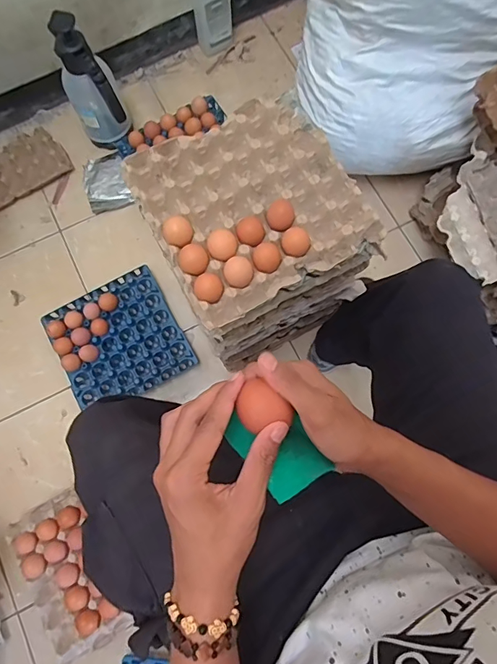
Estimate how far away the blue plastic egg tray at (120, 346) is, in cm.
104.6
